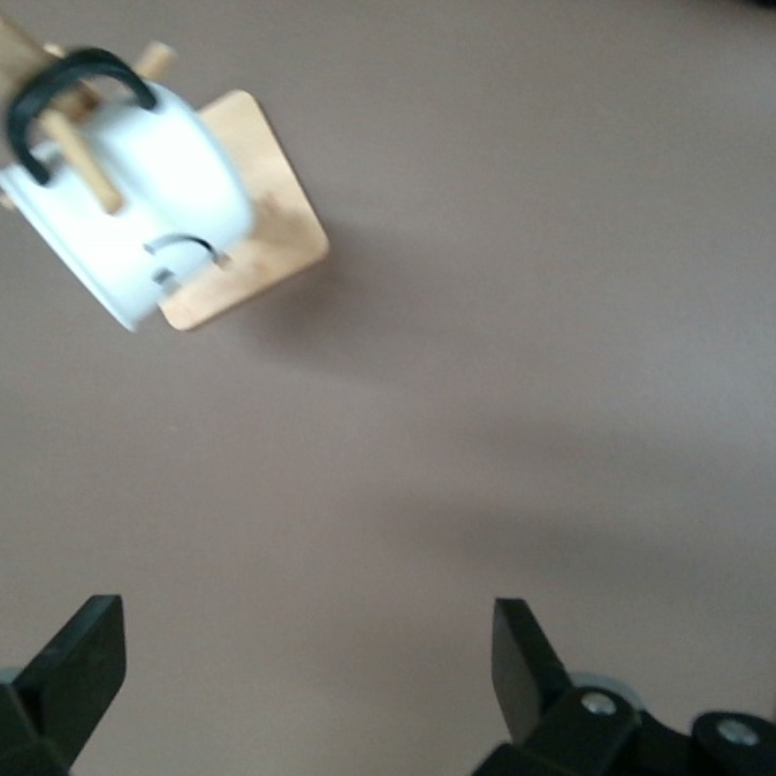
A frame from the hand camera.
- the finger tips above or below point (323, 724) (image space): above
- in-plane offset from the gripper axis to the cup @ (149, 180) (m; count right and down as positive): -0.077, -0.146
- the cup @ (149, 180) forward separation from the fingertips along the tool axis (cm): 12.3
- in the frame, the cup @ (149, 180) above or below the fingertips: above
